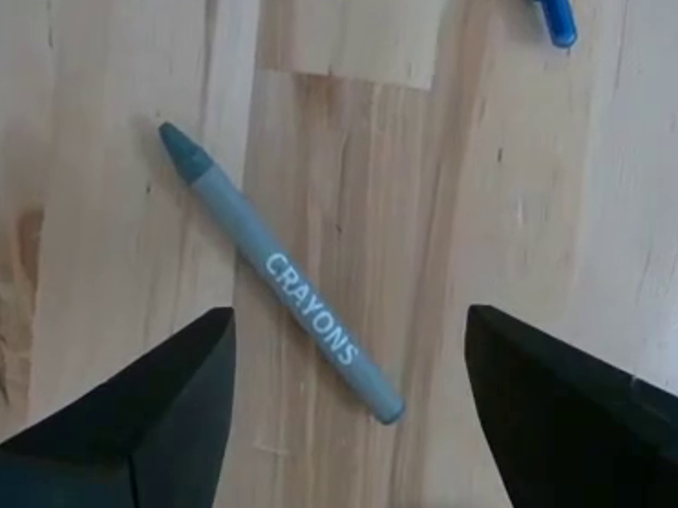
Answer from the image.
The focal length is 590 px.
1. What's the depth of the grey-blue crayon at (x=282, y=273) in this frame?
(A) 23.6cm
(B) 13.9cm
(B) 13.9cm
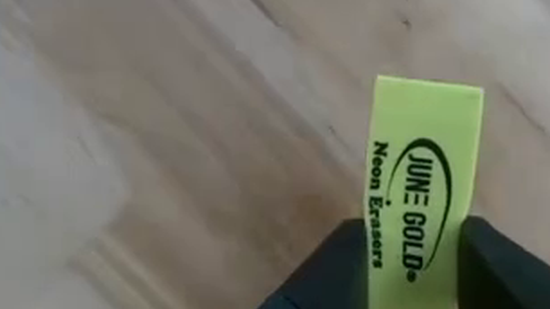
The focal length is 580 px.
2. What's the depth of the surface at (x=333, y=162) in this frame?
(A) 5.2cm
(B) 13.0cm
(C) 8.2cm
(B) 13.0cm
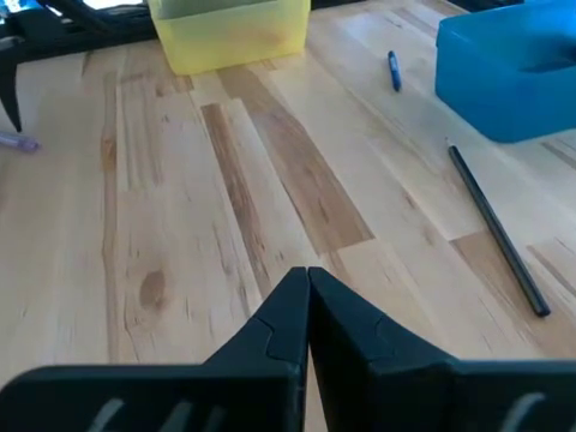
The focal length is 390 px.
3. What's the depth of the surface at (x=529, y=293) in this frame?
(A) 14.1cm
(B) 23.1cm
(B) 23.1cm
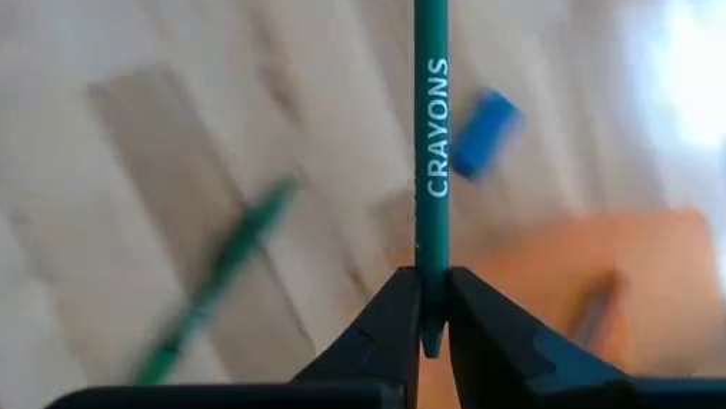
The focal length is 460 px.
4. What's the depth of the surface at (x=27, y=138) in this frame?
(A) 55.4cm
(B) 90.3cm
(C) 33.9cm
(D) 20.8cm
(D) 20.8cm
